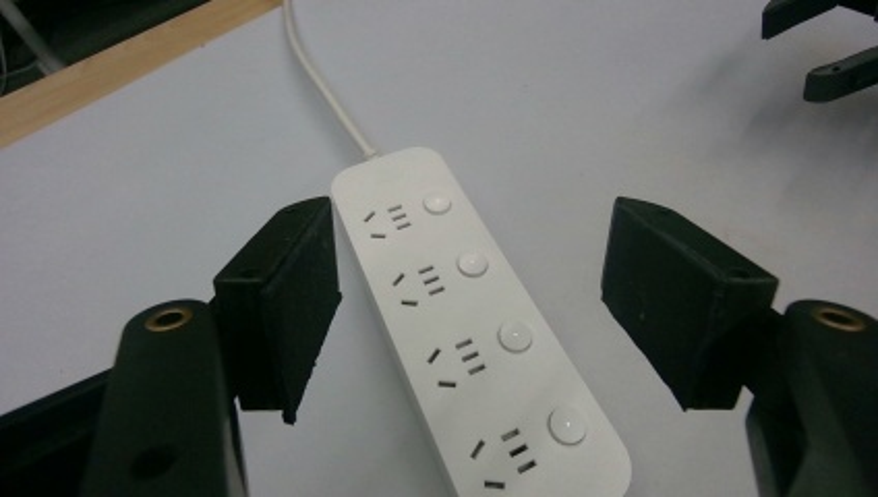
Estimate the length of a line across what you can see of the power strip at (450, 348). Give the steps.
Physical size ≈ 6.7 cm
Edge pixels: (404, 372), (535, 306)
Size in the image = √((535 - 404)² + (372 - 306)²) = 147 px
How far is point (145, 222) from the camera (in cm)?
28.1
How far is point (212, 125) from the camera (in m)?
0.330
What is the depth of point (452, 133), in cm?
32.3
